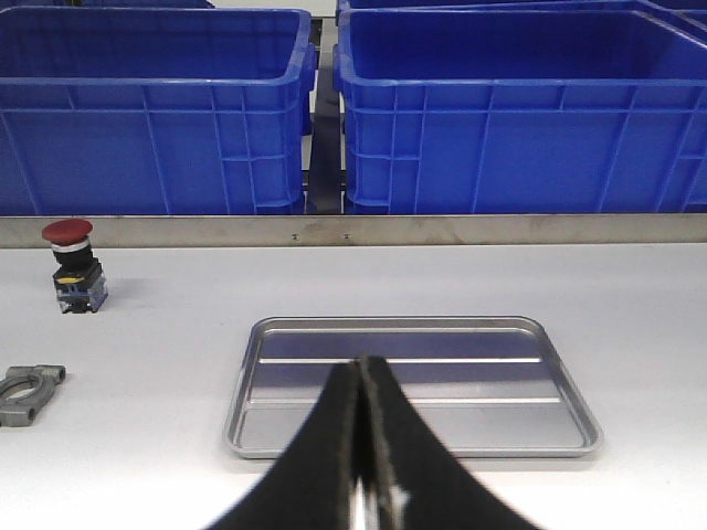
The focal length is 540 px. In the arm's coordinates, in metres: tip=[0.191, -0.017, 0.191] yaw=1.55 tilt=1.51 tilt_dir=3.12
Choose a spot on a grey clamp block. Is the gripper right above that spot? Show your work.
Grey clamp block: at (18, 411)
Going straight down, the gripper lands: below the picture
Gap right in the picture ~ -0.218 m
Gap up in the picture ~ 0.188 m
Picture right, in the arm's axes = (cos(yaw), sin(yaw)) = (cos(1.55), sin(1.55)) = (0.021, 1.000)
Picture up, in the arm's axes = (-sin(yaw), cos(yaw)) = (-1.000, 0.021)
Move = gap right * picture right + gap up * picture up = -0.218 * (0.021, 1.000) + 0.188 * (-1.000, 0.021) = (-0.193, -0.214) m
Target = tip + move = (0.191, -0.017) + (-0.193, -0.214) = (-0.002, -0.231) m
Distance to move = sqrt((-0.193)**2 + (-0.214)**2) = 0.288 m
Lined up (within 0.02 m)? 0.288 >= 0.02, so no
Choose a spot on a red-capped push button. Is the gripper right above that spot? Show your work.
Red-capped push button: at (64, 232)
Going straight down, the gripper lands: below the picture
Gap right in the picture ~ -0.240 m
Gap up in the picture ~ 0.326 m
Picture right, in the arm's axes = (cos(yaw), sin(yaw)) = (cos(1.55), sin(1.55)) = (0.021, 1.000)
Picture up, in the arm's axes = (-sin(yaw), cos(yaw)) = (-1.000, 0.021)
Move = gap right * picture right + gap up * picture up = -0.240 * (0.021, 1.000) + 0.326 * (-1.000, 0.021) = (-0.331, -0.233) m
Target = tip + move = (0.191, -0.017) + (-0.331, -0.233) = (-0.140, -0.250) m
Distance to move = sqrt((-0.331)**2 + (-0.233)**2) = 0.405 m
Lined up (within 0.02 m)? 0.405 >= 0.02, so no
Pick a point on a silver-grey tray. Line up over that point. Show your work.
Silver-grey tray: at (487, 381)
Going straight down, the gripper lands: below the picture
Gap right in the picture ~ 0.096 m
Gap up in the picture ~ 0.231 m
Picture right, in the arm's axes = (cos(yaw), sin(yaw)) = (cos(1.55), sin(1.55)) = (0.021, 1.000)
Picture up, in the arm's axes = (-sin(yaw), cos(yaw)) = (-1.000, 0.021)
Move = gap right * picture right + gap up * picture up = 0.096 * (0.021, 1.000) + 0.231 * (-1.000, 0.021) = (-0.229, 0.101) m
Target = tip + move = (0.191, -0.017) + (-0.229, 0.101) = (-0.038, 0.084) m
Distance to move = sqrt((-0.229)**2 + 0.101**2) = 0.250 m
Lined up before the move (within 0.02 m)? 0.250 >= 0.02, so no
